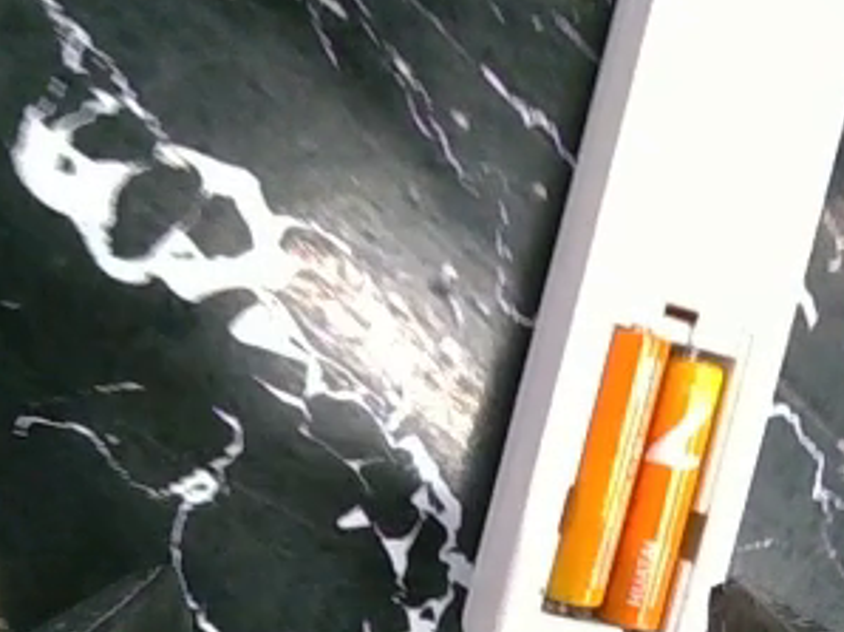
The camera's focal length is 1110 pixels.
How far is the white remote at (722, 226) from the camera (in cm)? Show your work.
True span ~ 3.8 cm
Edge pixels: (574, 188), (807, 248)
Span in the image = sqrt((807 - 574)**2 + (248 - 188)**2) = 241 px
Depth = focal length * true span / span in the image = 1110 * 3.8 / 241 = 17.5 cm
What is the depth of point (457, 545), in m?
0.18
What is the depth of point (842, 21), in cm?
16.8
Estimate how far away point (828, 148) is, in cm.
17.1
